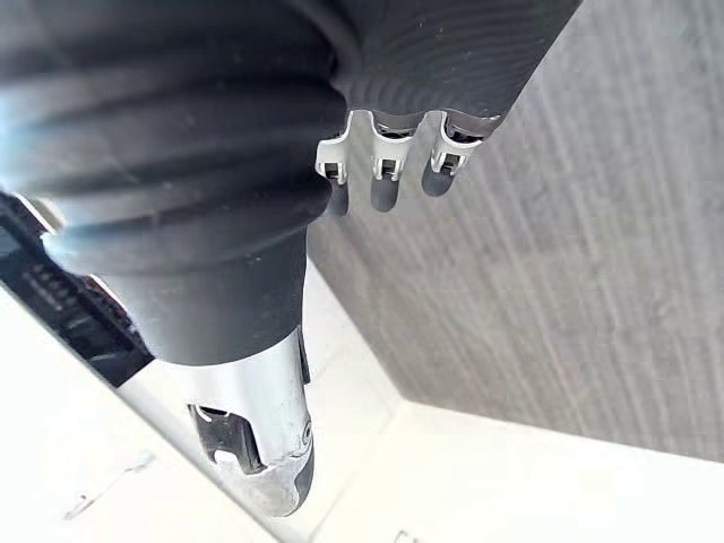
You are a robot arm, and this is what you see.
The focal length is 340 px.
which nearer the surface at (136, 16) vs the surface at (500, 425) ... the surface at (136, 16)
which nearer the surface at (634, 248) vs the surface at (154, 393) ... the surface at (634, 248)
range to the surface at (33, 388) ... 30.7 in
